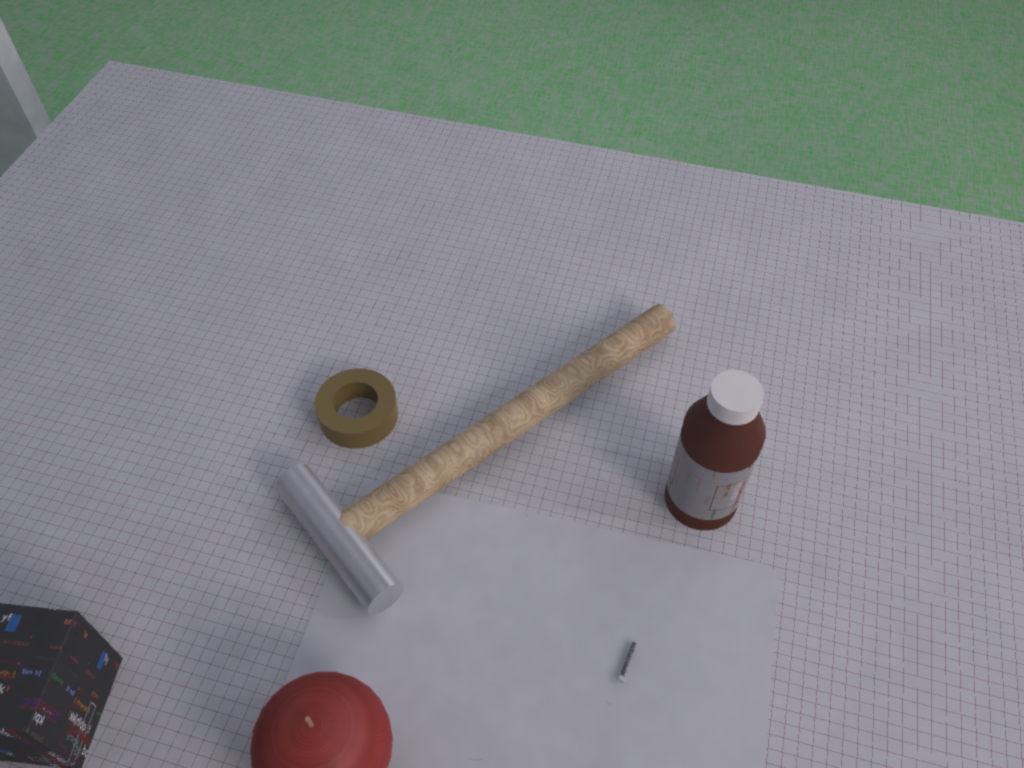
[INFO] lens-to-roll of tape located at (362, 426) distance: 24.5 in
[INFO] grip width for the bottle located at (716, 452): 1.8 in
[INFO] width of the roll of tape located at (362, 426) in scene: 2.2 in
